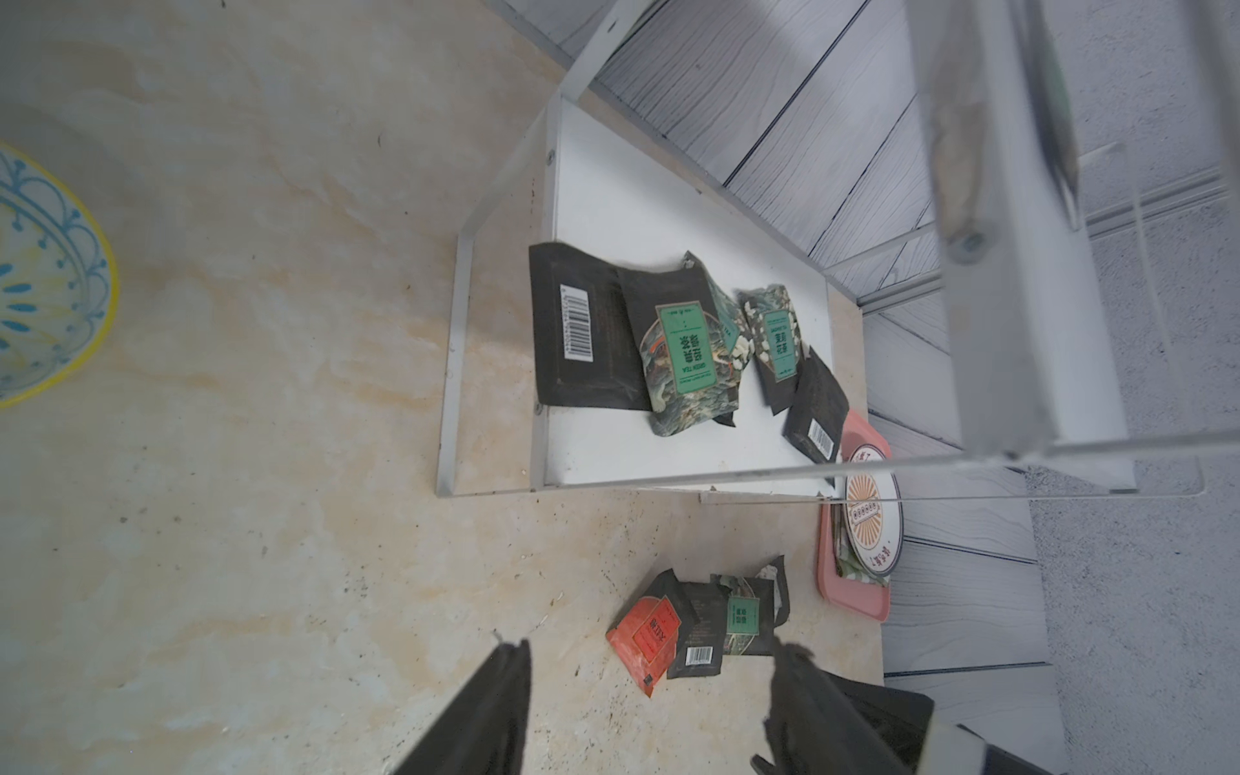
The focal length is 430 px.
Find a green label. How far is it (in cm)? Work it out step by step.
Pixel: (682, 318)
Endpoints: (679, 304), (698, 389)
Span in the image = sqrt((698 - 679)**2 + (389 - 304)**2) = 87 px
Physical span ~ 4.9 cm
Distance = focal length * physical span / span in the image = 430 * 4.9 / 87 = 24.2 cm
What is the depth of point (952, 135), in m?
0.084
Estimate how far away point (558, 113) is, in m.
0.235
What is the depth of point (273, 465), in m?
0.261
